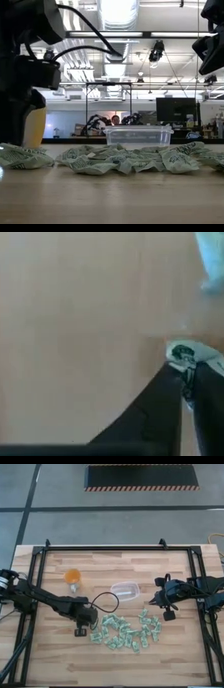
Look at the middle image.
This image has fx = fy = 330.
Question: Distance, point 143,336 to point 109,355 in cm?
Answer: 1.4 centimetres

Question: From where this photo was taken, how far away is point 130,370 in cm?
Answer: 12.1 centimetres

Question: What distance separates point 88,451 from point 110,263 in cm?
Answer: 8.9 centimetres

Question: I need to know which is nearer the camera, point 110,263 or point 88,451.
Answer: Point 88,451

Question: Determine whether point 2,407 is located at a distance greater than 6 centimetres from the camera. (yes/no)
Answer: Yes

Question: Does point 134,303 fall at a range of less than 6 centimetres from the camera? (yes/no)
Answer: No

Question: What distance is point 143,336 from the camera at in cm?
Answer: 11.8 centimetres

Question: How far are point 130,370 and point 134,303 from each other in cm?
Answer: 2.5 centimetres

